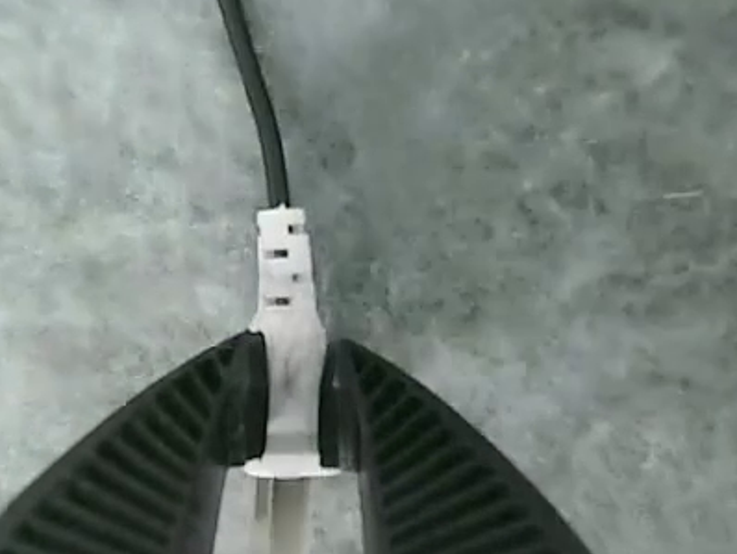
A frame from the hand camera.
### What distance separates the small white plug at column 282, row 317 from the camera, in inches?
Approximately 4.9 in.

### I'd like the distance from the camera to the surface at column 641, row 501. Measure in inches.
Looks like 5.6 in.

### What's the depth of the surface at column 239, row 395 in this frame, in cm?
About 11.3 cm.

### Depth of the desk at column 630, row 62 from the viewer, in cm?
12.8 cm from the camera.

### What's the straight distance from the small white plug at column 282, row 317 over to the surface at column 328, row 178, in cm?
That's roughly 2.6 cm.

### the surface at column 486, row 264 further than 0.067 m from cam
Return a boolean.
True

